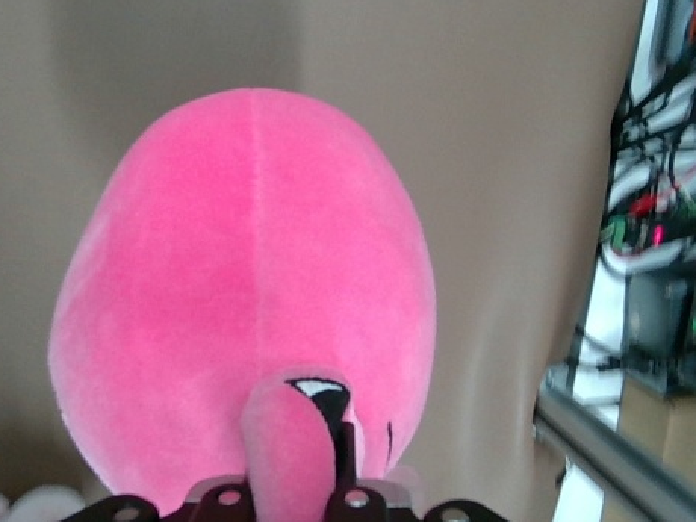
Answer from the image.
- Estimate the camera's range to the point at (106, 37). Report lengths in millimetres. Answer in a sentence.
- Looking through the camera, the point at (106, 37) is about 403 millimetres away.
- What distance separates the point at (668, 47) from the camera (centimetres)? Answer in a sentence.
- Looking through the camera, the point at (668, 47) is about 53.3 centimetres away.
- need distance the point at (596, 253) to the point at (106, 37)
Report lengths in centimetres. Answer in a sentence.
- The point at (106, 37) lies at a distance from the point at (596, 253) of about 48.3 centimetres.
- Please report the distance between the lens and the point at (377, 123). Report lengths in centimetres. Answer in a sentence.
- The distance between the lens and the point at (377, 123) is 47.5 centimetres.
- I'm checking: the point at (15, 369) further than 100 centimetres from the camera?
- nope
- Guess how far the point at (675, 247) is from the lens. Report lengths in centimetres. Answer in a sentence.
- The range from the camera to the point at (675, 247) is 60.7 centimetres.
